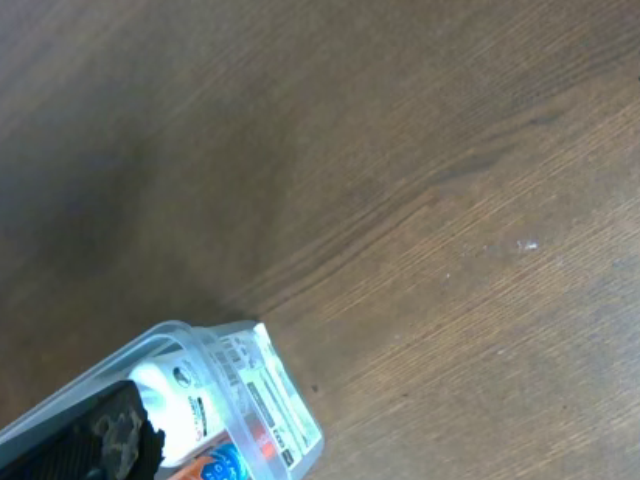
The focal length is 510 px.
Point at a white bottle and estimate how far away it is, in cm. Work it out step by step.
Pixel: (184, 412)
Edge pixels: (161, 356), (196, 451)
Size in the image = sqrt((196 - 161)**2 + (451 - 356)**2) = 101 px
Actual size ~ 5.8 cm
Distance = focal length * actual size / size in the image = 510 * 5.8 / 101 = 29.3 cm
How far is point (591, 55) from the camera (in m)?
0.32
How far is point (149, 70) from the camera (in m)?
0.41
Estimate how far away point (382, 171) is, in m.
0.36
